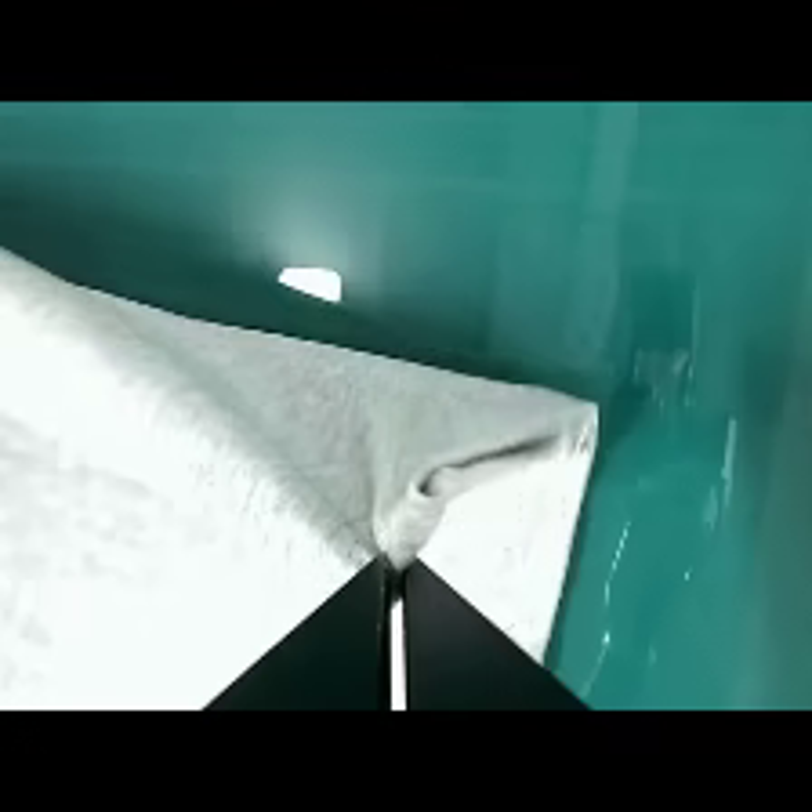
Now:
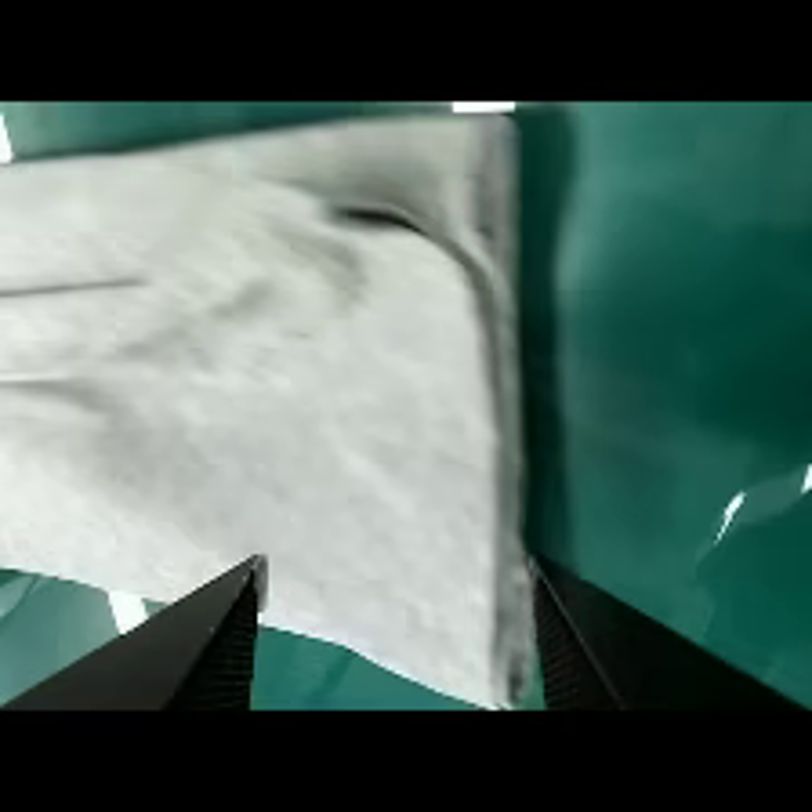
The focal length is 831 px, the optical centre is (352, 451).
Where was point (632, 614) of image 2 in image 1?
on the gripper
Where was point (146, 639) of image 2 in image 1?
on the gripper
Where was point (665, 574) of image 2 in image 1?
out of view
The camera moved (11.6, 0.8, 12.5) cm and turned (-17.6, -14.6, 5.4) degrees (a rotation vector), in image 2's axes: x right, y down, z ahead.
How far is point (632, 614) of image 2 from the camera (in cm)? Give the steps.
Match in image 1: it moves with the camera, so can't triangulate
Depth ≈ 13.3 cm
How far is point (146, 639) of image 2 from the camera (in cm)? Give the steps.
Match in image 1: it moves with the camera, so can't triangulate
Depth ≈ 12.6 cm
